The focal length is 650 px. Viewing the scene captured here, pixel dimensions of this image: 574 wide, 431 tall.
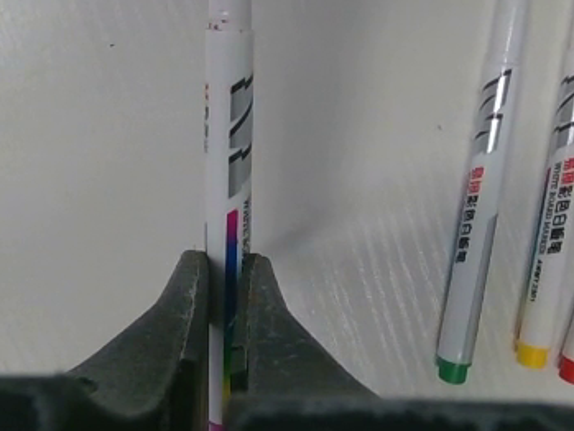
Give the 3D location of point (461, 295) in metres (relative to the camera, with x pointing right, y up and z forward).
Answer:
(0.054, -0.024, 0.202)

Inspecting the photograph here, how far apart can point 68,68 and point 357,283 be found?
107 millimetres

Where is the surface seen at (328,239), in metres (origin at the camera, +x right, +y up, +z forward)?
(0.012, -0.007, 0.198)

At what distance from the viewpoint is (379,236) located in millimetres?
200

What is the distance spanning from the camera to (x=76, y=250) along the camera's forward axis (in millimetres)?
188

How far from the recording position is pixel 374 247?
201 mm

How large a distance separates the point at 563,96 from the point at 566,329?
76mm

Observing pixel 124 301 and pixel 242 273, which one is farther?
pixel 124 301

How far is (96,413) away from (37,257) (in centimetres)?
16.0

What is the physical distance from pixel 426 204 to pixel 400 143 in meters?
0.021

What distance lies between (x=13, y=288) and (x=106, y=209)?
0.036m

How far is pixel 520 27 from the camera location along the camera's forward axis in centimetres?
19.1

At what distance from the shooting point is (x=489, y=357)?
0.214 meters

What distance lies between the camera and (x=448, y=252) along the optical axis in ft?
0.670

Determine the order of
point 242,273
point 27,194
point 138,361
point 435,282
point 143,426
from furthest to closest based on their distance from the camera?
point 435,282 > point 27,194 > point 242,273 > point 138,361 > point 143,426

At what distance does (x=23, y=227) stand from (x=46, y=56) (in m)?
0.050

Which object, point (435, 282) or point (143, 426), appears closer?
point (143, 426)

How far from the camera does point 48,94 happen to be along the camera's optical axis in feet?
0.586

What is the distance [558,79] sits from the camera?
0.197 meters

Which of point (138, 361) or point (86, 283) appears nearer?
point (138, 361)

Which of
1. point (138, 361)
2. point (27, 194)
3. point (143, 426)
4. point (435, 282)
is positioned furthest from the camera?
point (435, 282)

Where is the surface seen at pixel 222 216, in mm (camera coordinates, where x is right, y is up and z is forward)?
(-13, 0, 133)

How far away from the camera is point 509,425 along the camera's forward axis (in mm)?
33
